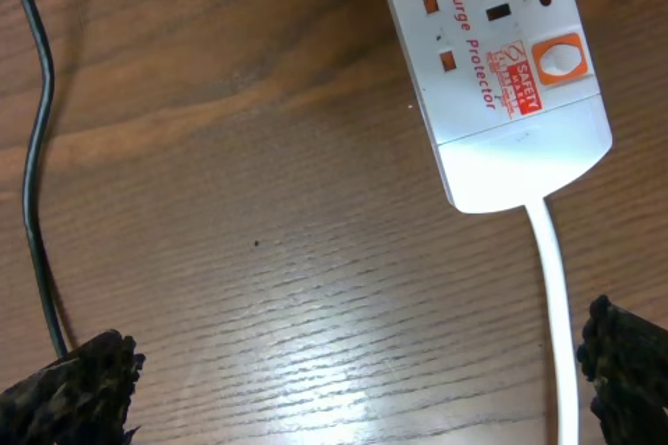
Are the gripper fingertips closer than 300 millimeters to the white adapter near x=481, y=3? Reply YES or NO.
YES

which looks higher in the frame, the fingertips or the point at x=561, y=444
the fingertips

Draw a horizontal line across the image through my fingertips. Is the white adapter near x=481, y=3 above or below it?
above

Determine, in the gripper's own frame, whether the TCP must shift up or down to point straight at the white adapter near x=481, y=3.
up

